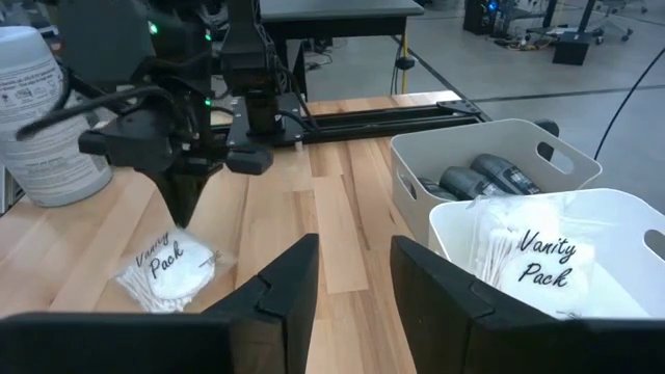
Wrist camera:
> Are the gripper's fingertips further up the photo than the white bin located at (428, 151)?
No.
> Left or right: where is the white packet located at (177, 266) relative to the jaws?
Left, judging by the image.
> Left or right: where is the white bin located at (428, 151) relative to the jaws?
Right, judging by the image.
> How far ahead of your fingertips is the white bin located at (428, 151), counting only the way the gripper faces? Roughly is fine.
0.32 meters along the approach axis.
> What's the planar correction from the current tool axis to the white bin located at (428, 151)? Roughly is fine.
Move 0.11 meters right and 0.05 meters down.
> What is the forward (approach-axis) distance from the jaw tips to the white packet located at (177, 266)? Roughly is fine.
Estimated 0.19 meters.
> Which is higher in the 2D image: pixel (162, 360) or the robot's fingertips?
In the 2D image, the robot's fingertips appear higher than pixel (162, 360).
